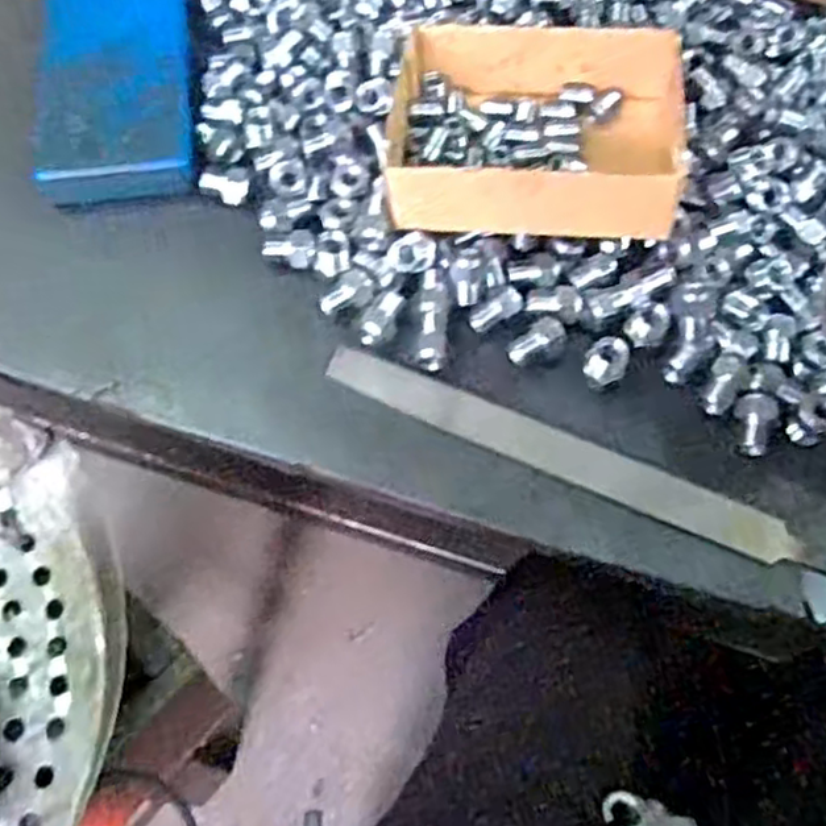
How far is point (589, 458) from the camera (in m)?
0.47
